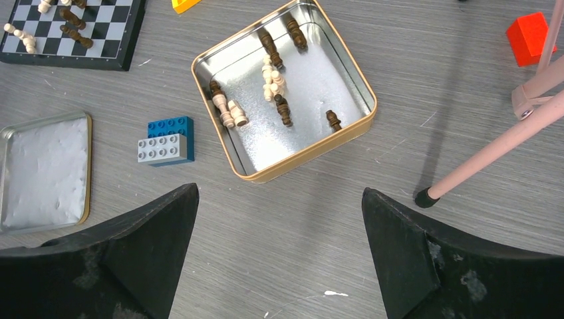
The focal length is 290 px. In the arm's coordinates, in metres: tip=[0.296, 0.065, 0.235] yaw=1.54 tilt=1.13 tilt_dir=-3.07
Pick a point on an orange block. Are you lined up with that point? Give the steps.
Orange block: at (527, 31)
Where the gripper would land if lowered vertically: (320, 215)
Offset right in the image ≈ 0.246 m
Offset up in the image ≈ 0.202 m
Image right, in the arm's axes = (cos(yaw), sin(yaw)) = (cos(1.54), sin(1.54)) = (0.031, 1.000)
Image up, in the arm's axes = (-sin(yaw), cos(yaw)) = (-1.000, 0.031)
Move = offset right × image right + offset up × image up = 0.246 × (0.031, 1.000) + 0.202 × (-1.000, 0.031) = (-0.194, 0.252) m
Goal = tip + move = (0.296, 0.065) + (-0.194, 0.252) = (0.102, 0.317) m
Distance to move = √((-0.194)² + 0.252²) = 0.318 m
Lined up (within 0.02 m)? 0.318 ≥ 0.02, so no
